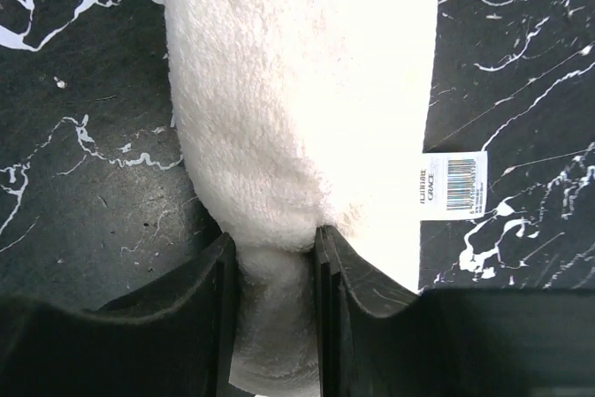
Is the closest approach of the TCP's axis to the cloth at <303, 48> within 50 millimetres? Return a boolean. False
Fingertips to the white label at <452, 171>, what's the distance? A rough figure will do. 3 inches
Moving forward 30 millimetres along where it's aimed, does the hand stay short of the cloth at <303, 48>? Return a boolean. False
